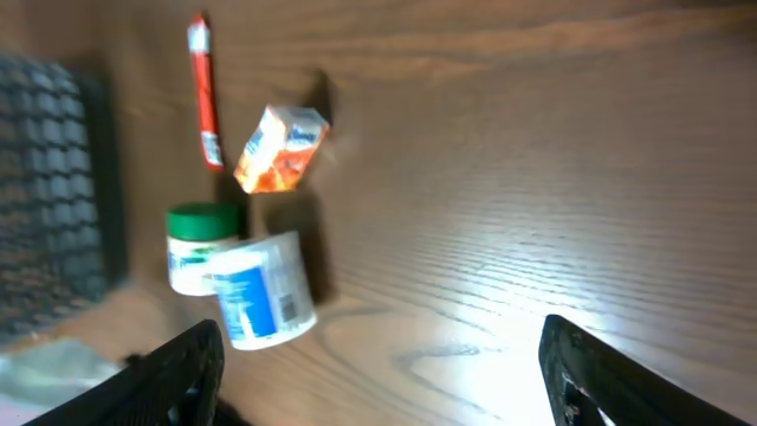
**Question:** Which side of the white round container at column 258, row 279 do I nudge, right or left, so it ends up farther from the middle of the image?
**Answer:** right

**Question:** If the image were rotated by two quarter turns, would the jar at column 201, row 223 sit on the right or left?
**Answer:** right

**Question:** If the small orange packet at column 292, row 129 were moved to the opposite side of the gripper, would it then be to the right of the gripper from the camera's view?
**Answer:** yes

**Question:** The jar sits toward which compass direction, west or east, if this photo was taken with the camera level and looking south?
**Answer:** east

